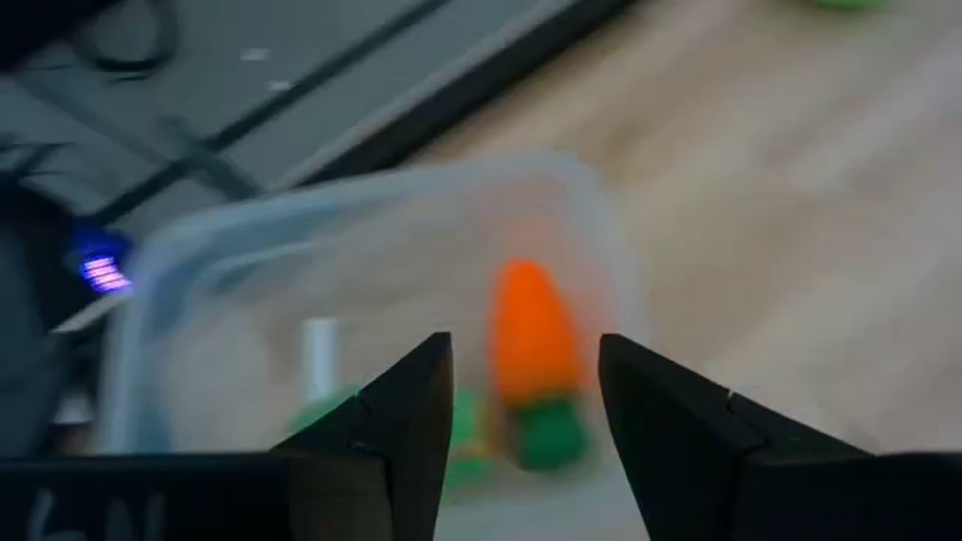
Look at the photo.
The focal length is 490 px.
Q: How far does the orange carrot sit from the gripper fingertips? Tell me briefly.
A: That's about 9.3 centimeters.
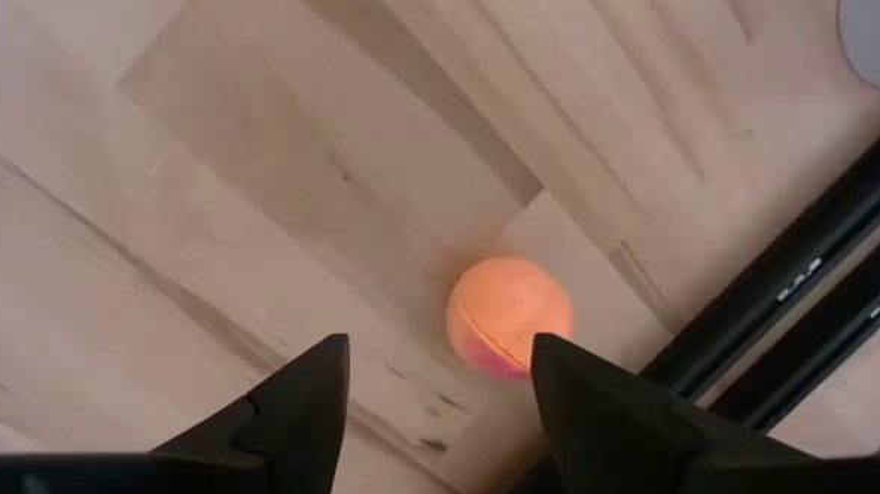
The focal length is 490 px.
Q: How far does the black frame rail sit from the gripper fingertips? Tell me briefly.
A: That's about 21.3 centimeters.
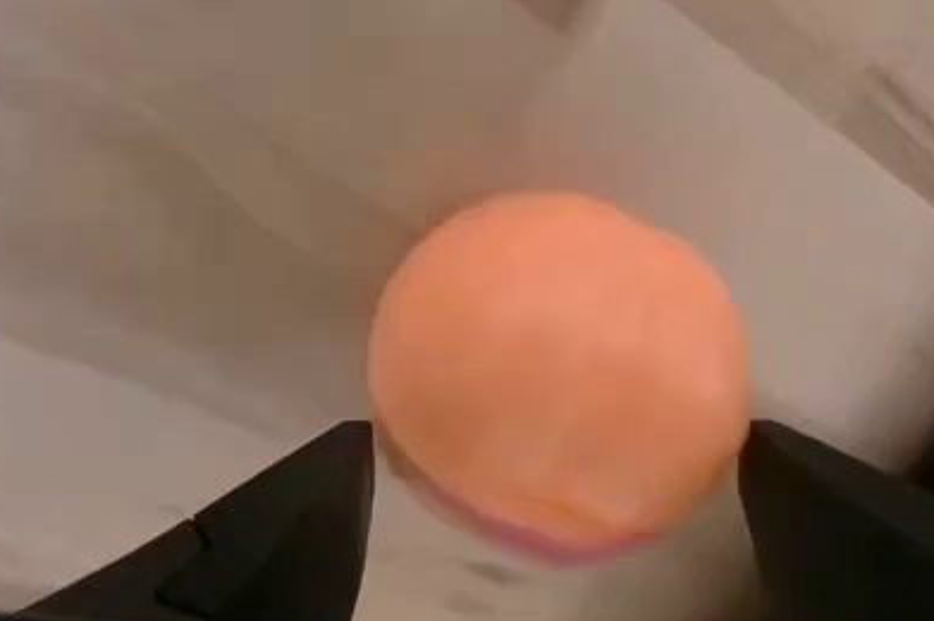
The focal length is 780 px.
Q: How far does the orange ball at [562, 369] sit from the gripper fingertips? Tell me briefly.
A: That's about 3.1 centimeters.
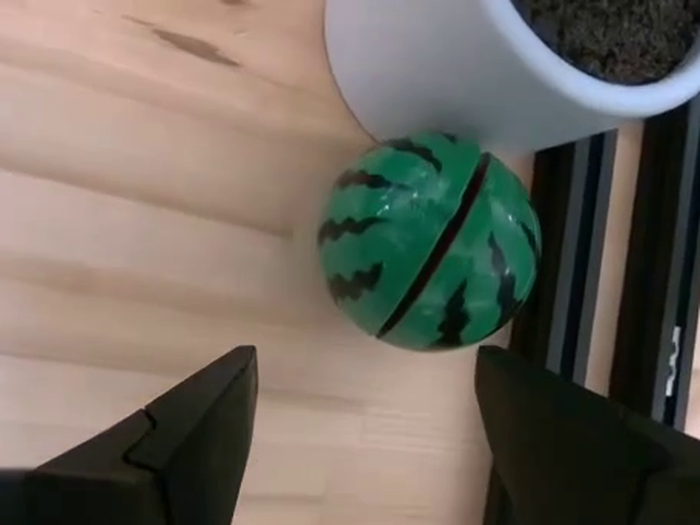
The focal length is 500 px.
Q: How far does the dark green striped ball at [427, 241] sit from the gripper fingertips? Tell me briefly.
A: That's about 3.2 centimeters.
